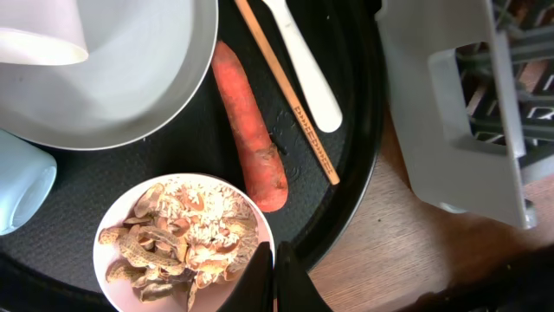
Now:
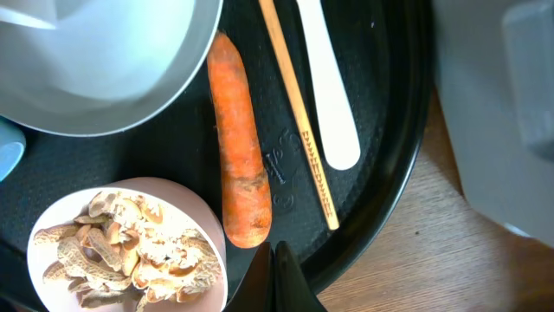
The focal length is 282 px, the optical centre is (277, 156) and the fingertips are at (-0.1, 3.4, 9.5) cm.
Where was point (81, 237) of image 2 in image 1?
[136, 233]
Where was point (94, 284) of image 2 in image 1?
[153, 275]
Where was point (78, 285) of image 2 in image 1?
[136, 281]
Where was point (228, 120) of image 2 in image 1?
[239, 105]
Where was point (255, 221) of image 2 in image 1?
[277, 183]
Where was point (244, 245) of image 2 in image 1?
[272, 208]
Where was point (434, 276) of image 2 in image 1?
[393, 257]
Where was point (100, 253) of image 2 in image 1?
[160, 239]
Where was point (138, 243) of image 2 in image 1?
[186, 230]
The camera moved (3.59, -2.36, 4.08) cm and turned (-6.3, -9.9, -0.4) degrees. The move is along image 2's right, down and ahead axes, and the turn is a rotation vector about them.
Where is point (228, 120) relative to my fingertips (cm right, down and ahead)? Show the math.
In image 1: (239, 105)
Lens distortion: small
Corrected for the turn = (239, 105) rotated by (6.3, 9.9, 0.4) degrees = (288, 73)
Disparity in x = 288 − 228 = 60 px
Pixels from centre = 288 − 277 = 11 px
Depth = (focal length × move right − pixels from centre × move ahead) ÷ disparity = (282 × 3.59 − 11 × 4.08) ÷ 60 = (1012.38 − 44.88) ÷ 60 = 967.5 ÷ 60 = 16.1 cm
Right of the camera = (x − centre x) × depth ÷ focal length = (228 − 277) × 16.1 ÷ 282 = -2.8 cm
Down from the camera = (y − centre y) × depth ÷ focal length = (120 − 156) × 16.1 ÷ 282 = -2.1 cm
Offset = (right, down, depth) − fingertips = (-2.8, -2.1, 16.1) − (-0.1, 3.4, 9.5) = (-2.7, -5.5, 6.6) cm
Would closing now pinch that exact spot? no
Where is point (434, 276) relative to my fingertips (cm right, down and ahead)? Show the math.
In image 1: (393, 257)
Lens distortion: small
Corrected for the turn = (393, 257) rotated by (6.3, 9.9, 0.4) degrees = (449, 232)
Disparity in y = 232 − 276 = -44 px
Pixels from centre = 232 − 156 = 76 px
Depth = (focal length × move down − pixels from centre × move ahead) ÷ disparity = (282 × (-2.36) − 76 × 4.08) ÷ (-44) = (-665.52 − 310.08) ÷ (-44) = -975.6 ÷ (-44) = 22.2 cm
Right of the camera ≈ 12.5 cm
Down from the camera ≈ 9.6 cm
Offset = (right, down, depth) − fingertips = (12.5, 9.6, 22.2) − (-0.1, 3.4, 9.5) = (12.6, 6.2, 12.7) cm
Would closing now pinch that exact spot? no
